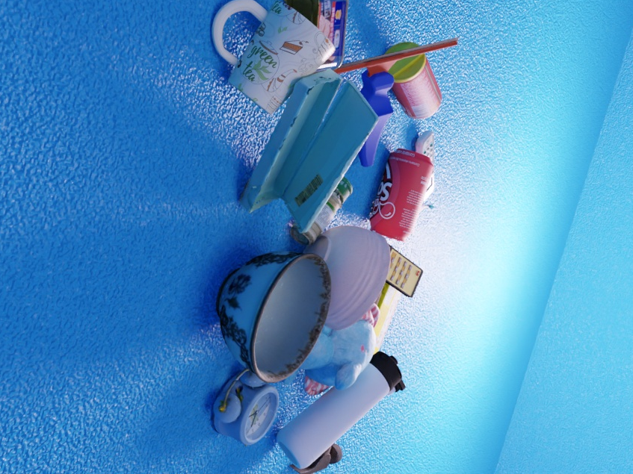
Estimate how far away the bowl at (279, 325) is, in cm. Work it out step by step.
Edge pixels: (273, 252), (273, 382)
Physical span across the view ~ 15.8 cm
Span in the image = 382 - 252 = 130 px
Focal length ~ 690 px
Distance from the camera = focal length * physical span / span in the image = 690 * 15.8 / 130 = 83.9 cm
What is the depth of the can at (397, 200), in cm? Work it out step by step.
Edge pixels: (415, 151), (385, 236)
Physical span across the view ~ 14.7 cm
Span in the image = sqrt((415 - 385)**2 + (236 - 151)**2) = 90 px
Distance from the camera = focal length * physical span / span in the image = 690 * 14.7 / 90 = 112.7 cm
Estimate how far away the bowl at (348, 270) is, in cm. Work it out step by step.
Edge pixels: (342, 225), (342, 329)
Physical span across the view ~ 14.1 cm
Span in the image = 329 - 225 = 104 px
Distance from the camera = focal length * physical span / span in the image = 690 * 14.1 / 104 = 93.5 cm
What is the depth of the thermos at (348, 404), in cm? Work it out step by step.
Edge pixels: (291, 460), (399, 370)
Physical span across the view ~ 22.6 cm
Span in the image = sqrt((399 - 291)**2 + (460 - 370)**2) = 141 px
Distance from the camera = focal length * physical span / span in the image = 690 * 22.6 / 141 = 110.6 cm
